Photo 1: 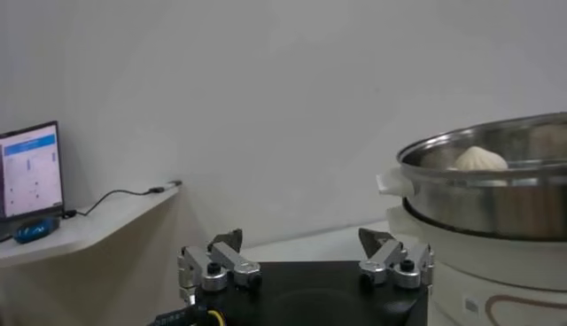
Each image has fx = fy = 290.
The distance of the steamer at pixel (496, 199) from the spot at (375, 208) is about forty-seven centimetres.
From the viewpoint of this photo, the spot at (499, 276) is thirty-one centimetres away.
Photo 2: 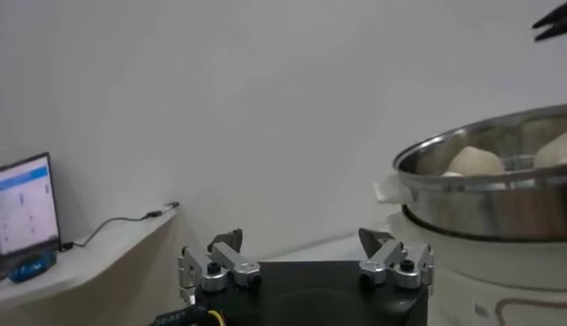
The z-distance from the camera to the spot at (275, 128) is seventy-two centimetres.
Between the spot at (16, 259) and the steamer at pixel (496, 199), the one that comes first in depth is the steamer at pixel (496, 199).
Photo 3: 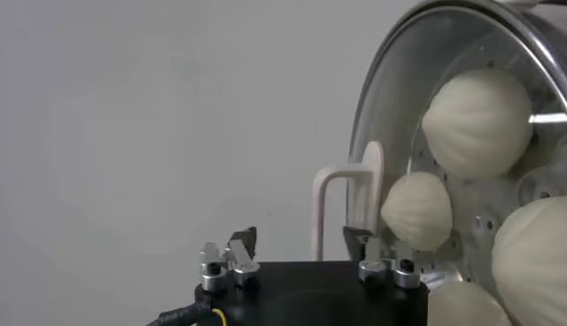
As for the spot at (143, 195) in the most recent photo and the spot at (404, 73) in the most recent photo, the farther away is the spot at (143, 195) in the most recent photo.
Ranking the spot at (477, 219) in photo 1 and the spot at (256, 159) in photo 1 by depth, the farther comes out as the spot at (256, 159) in photo 1.
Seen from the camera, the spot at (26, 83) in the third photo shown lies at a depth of fifty-two centimetres.
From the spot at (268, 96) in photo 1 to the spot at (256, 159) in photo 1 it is sixteen centimetres.
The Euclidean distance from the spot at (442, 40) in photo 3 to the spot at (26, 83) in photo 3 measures sixty-six centimetres.
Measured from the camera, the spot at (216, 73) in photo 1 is seventy-one centimetres away.
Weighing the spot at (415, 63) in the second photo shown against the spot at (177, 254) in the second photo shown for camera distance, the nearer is the spot at (415, 63) in the second photo shown.
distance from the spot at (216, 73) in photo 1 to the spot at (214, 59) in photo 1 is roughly three centimetres
